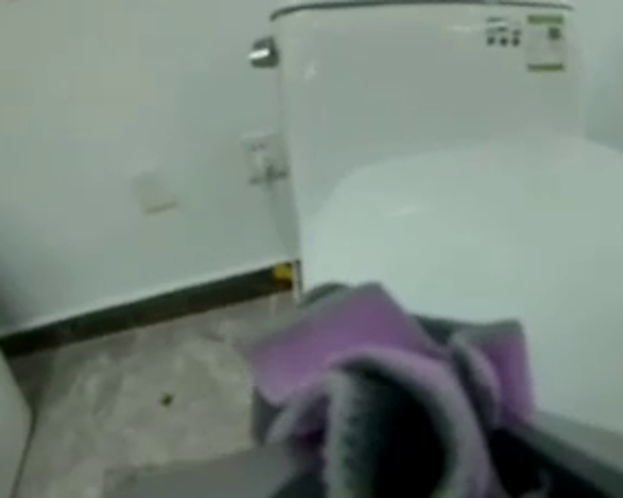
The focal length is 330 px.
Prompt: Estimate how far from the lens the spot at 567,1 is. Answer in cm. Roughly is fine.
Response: 26

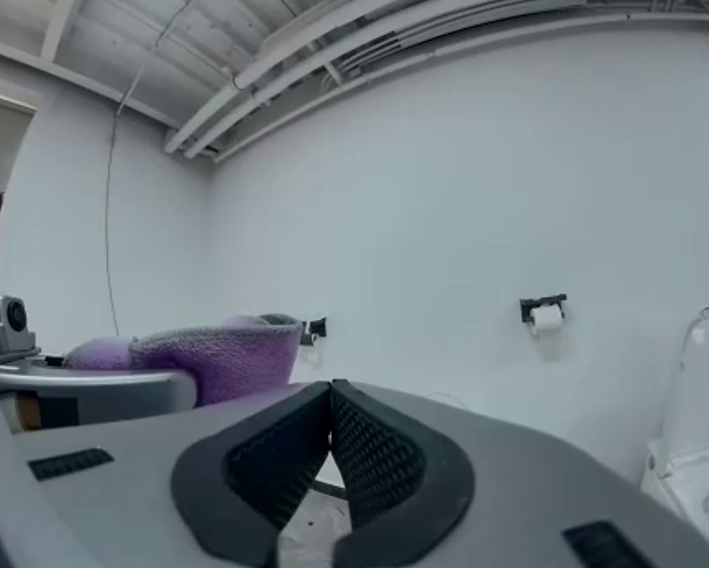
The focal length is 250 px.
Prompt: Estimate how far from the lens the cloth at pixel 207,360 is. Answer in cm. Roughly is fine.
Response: 12

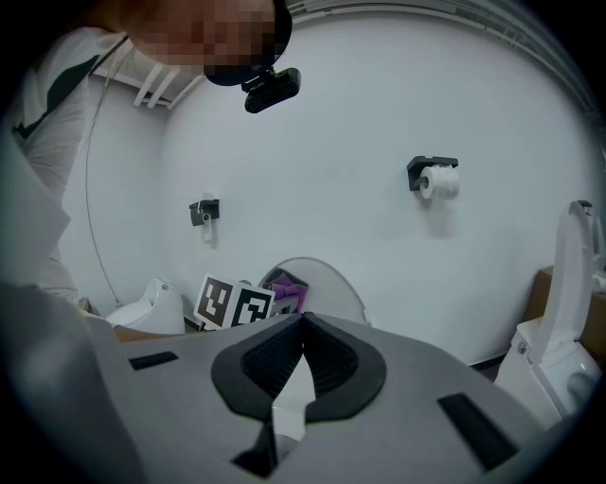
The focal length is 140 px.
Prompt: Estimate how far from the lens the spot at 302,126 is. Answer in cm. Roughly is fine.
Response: 53

